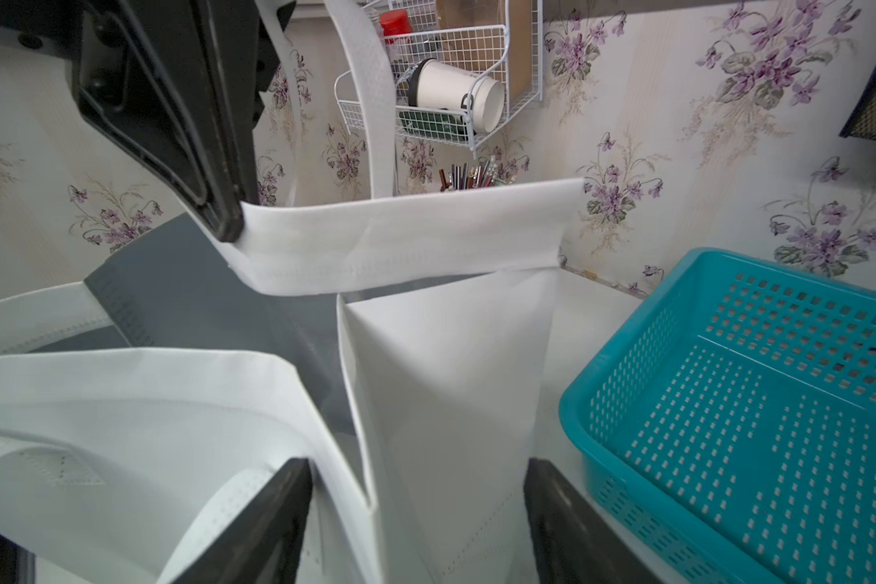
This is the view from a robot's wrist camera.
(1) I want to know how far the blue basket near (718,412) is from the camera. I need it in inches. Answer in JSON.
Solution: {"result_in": 13.7}
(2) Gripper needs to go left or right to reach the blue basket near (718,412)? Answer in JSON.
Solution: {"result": "right"}
